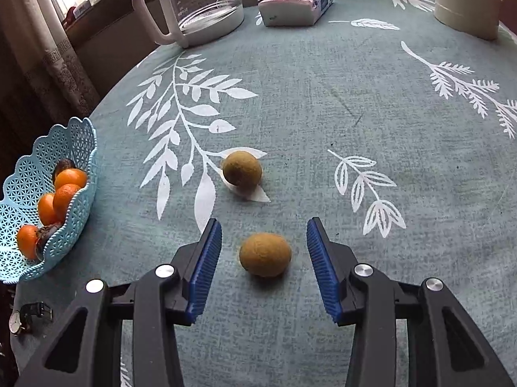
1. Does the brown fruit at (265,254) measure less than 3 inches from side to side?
yes
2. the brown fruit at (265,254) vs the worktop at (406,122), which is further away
worktop
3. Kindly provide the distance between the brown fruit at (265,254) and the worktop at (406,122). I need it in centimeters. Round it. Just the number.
15
